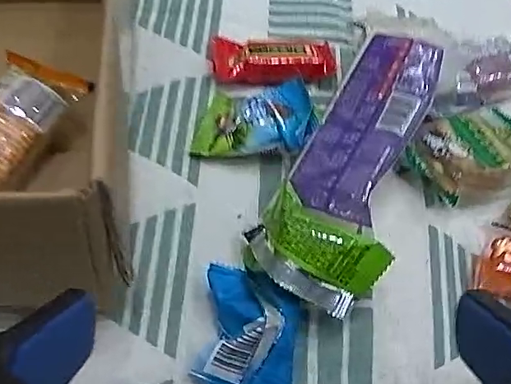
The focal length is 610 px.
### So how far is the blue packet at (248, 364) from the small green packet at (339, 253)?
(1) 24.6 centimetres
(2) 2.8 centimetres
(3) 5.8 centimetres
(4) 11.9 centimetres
3

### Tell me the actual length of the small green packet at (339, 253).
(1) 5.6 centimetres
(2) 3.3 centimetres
1

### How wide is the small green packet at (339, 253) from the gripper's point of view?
2.6 centimetres.

